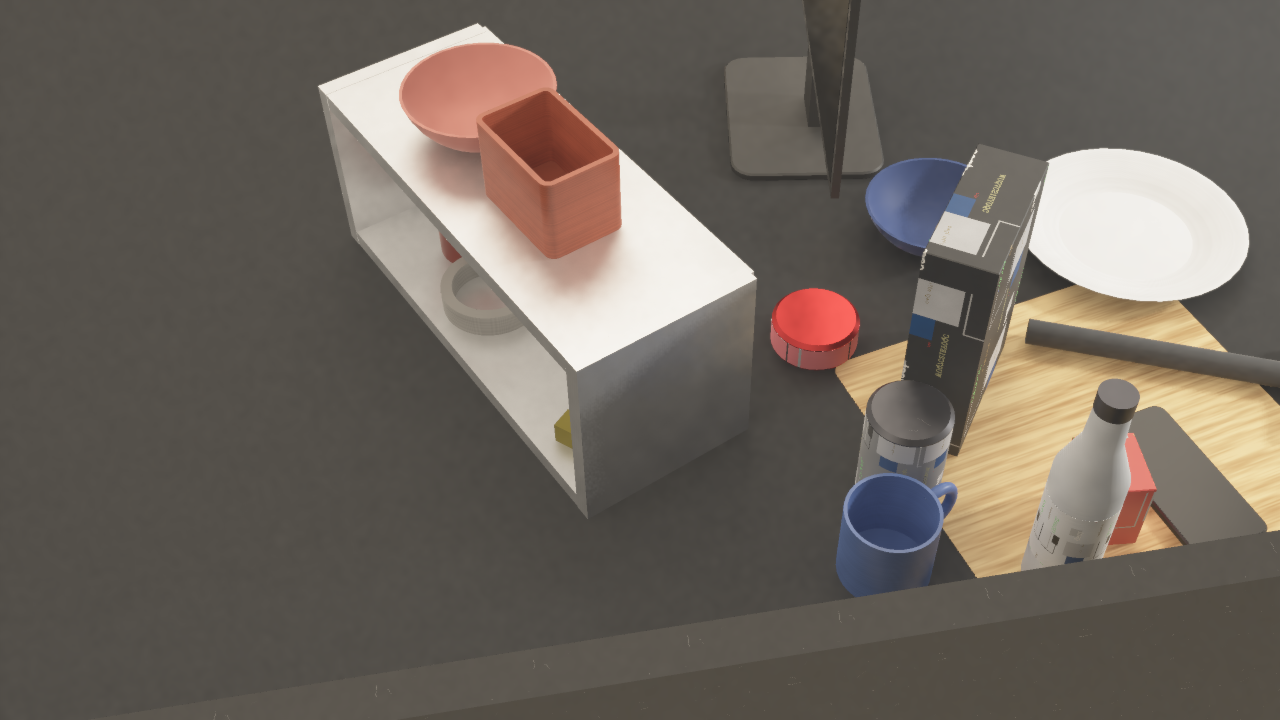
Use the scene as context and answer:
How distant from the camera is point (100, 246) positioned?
1.512m

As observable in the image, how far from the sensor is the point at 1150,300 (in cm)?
139.4

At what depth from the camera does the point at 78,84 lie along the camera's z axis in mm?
1710

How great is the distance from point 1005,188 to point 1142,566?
2.295 ft

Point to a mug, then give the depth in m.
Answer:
(894, 526), 1.233 m

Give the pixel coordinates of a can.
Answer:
[906,432]

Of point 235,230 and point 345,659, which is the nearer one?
point 345,659

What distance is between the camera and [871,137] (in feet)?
5.241

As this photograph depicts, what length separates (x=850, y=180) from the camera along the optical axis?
5.127 ft

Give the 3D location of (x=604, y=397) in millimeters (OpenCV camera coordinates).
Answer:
(-29, 31, 1157)

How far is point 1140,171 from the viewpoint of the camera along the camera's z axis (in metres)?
1.540

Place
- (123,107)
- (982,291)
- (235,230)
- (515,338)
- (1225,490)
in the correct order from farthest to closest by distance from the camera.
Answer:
(123,107) → (235,230) → (515,338) → (1225,490) → (982,291)

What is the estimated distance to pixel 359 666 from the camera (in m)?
1.160

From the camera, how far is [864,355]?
138.3 cm

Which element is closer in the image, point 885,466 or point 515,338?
point 885,466

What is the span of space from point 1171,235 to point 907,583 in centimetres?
56.0

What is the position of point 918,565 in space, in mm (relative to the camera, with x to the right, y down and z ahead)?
(226, 167, 1152)

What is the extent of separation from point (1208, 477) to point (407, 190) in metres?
0.761

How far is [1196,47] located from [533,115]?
0.920 m
